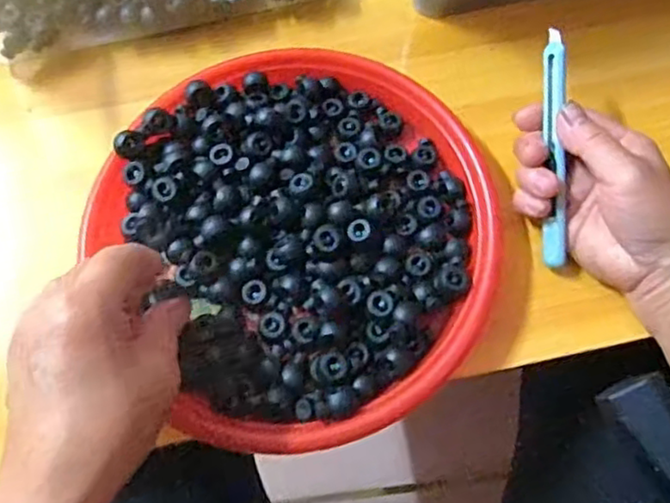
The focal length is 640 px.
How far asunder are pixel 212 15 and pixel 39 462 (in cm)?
29.6

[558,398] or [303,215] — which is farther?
[558,398]

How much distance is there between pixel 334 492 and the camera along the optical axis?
0.825 m

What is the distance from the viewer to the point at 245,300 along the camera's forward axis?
386 millimetres

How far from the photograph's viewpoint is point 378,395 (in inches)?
14.23

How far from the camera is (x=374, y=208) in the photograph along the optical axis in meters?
0.382

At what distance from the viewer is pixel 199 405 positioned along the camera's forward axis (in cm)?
35.5

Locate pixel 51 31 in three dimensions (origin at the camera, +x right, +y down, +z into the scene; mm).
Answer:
(-198, -155, 439)

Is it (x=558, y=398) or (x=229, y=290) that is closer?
(x=229, y=290)

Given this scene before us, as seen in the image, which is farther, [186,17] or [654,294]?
[186,17]

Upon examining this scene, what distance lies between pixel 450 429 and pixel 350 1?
57.0 cm

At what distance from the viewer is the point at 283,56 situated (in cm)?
41.5

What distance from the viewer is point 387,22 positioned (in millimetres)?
458

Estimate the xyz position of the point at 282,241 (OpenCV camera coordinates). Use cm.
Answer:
(-3.0, -0.9, 38.3)

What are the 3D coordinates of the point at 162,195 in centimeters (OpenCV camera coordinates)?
(-10.2, -3.7, 39.0)

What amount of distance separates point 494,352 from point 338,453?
1.614 feet

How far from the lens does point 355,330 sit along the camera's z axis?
0.373 m

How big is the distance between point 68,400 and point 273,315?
0.127m

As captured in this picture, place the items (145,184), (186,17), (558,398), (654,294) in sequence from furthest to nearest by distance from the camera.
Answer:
(558,398), (186,17), (145,184), (654,294)

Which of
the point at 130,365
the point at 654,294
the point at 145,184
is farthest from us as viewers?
the point at 145,184

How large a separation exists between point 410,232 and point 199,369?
0.140m

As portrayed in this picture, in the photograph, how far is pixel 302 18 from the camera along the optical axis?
18.40 inches

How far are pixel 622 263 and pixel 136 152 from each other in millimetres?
294
